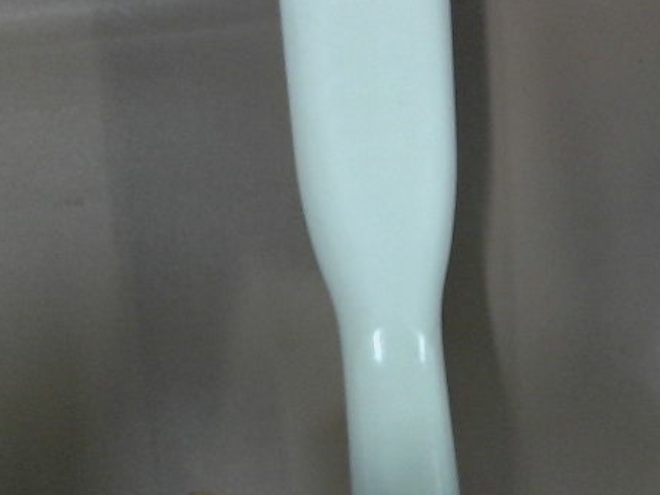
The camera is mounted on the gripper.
Say the depth of the surface at x=644, y=365.
21.2 cm
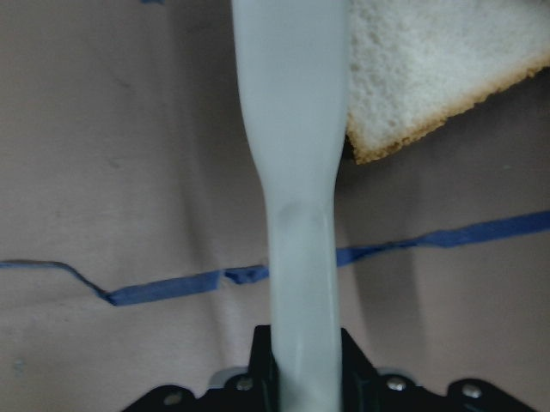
Say the depth of the surface at x=415, y=317.
19.9 cm
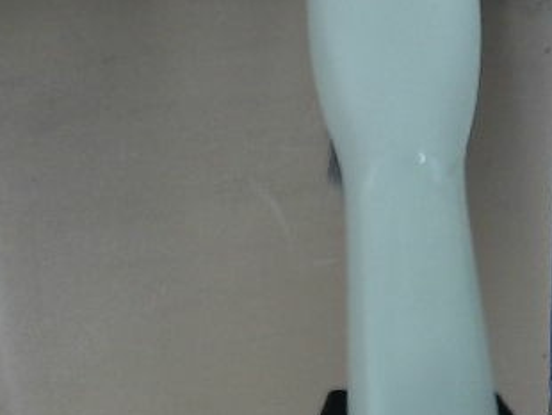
Say the depth of the surface at x=95, y=255.
31.8 cm
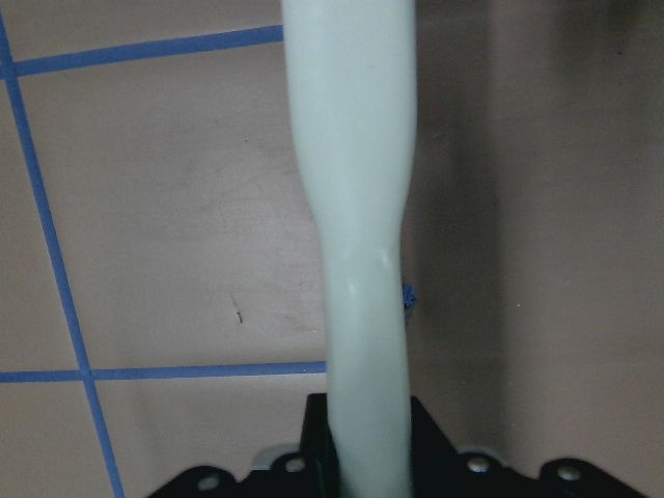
Say the depth of the surface at x=187, y=218.
35.1 cm
